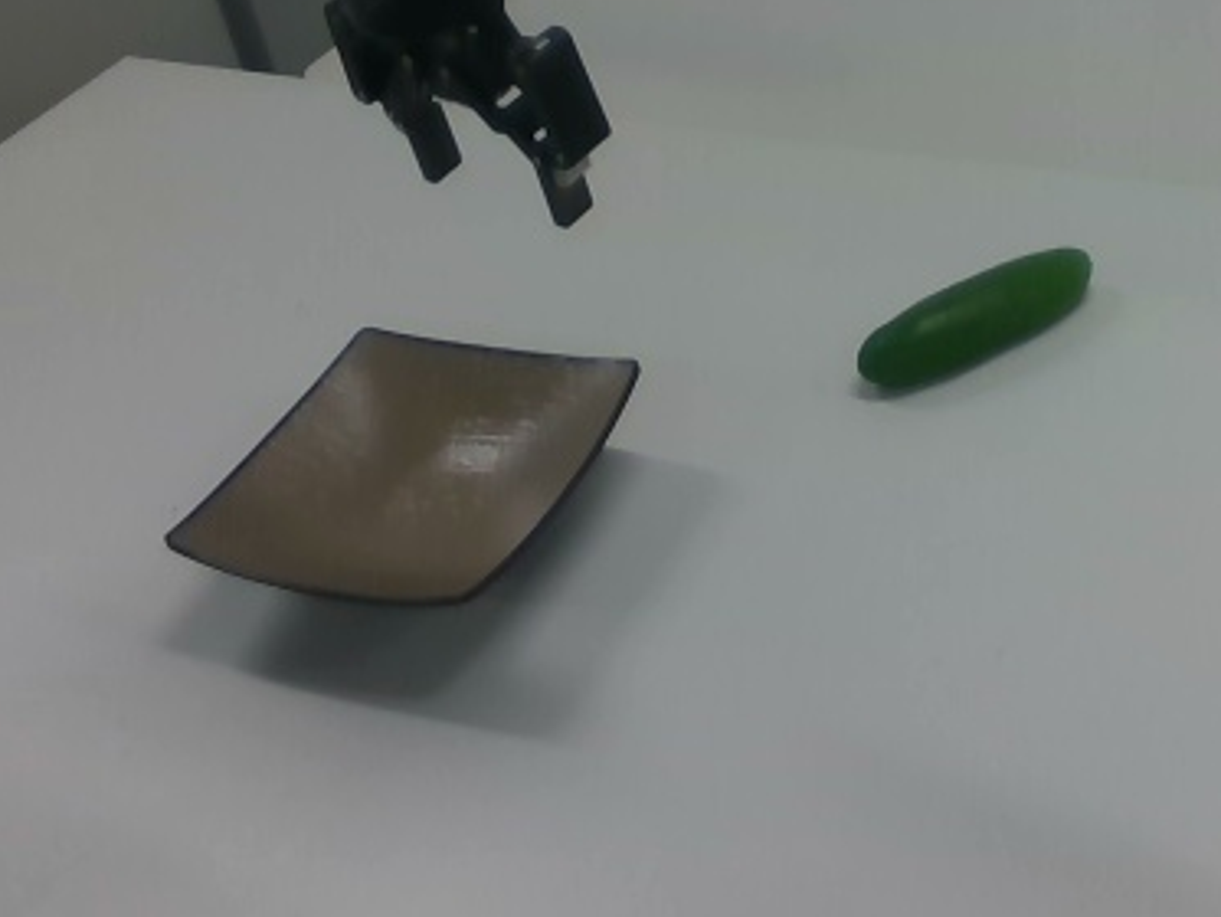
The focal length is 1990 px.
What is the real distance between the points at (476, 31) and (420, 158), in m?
0.122
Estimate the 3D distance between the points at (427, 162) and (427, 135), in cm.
1.3
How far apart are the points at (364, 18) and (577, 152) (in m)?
0.109
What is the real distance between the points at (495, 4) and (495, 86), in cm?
3.9
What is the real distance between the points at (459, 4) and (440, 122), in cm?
12.8
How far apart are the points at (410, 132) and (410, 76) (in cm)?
5.7
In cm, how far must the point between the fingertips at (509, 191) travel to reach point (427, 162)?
4.6
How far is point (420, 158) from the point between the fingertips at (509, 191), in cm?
4.9
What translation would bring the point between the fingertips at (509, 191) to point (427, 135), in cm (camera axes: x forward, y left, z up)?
0.9, 4.1, 2.7
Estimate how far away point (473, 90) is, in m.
0.891
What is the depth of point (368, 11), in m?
0.863
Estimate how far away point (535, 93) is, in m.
0.867
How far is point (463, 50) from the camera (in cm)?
88.5
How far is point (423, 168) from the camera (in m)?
0.978
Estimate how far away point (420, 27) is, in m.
0.861
